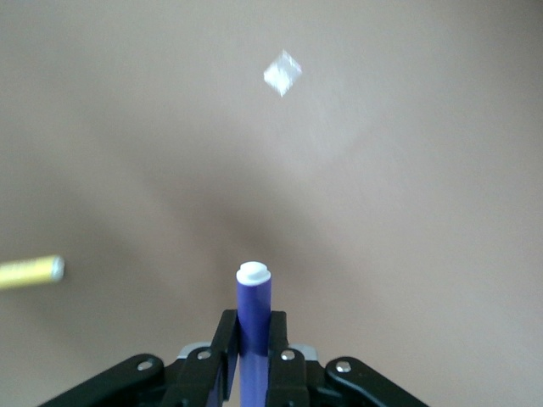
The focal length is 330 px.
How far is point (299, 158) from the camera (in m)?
0.319
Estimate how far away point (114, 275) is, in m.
0.345
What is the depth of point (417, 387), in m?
0.354
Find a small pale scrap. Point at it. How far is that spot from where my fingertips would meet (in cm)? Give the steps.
Where the fingertips would meet: pixel (253, 331), depth ≈ 16.4 cm
Small pale scrap: pixel (282, 74), depth ≈ 30.6 cm
Forward = object depth − fingertip depth = 30.6 − 16.4 = 14.2 cm
Right of the fingertips ≈ 1.8 cm
Down from the fingertips ≈ -18.7 cm
Distance = √(forward² + right² + down²) = √(14.2² + 1.8² + (-18.7)²) = 23.5 cm
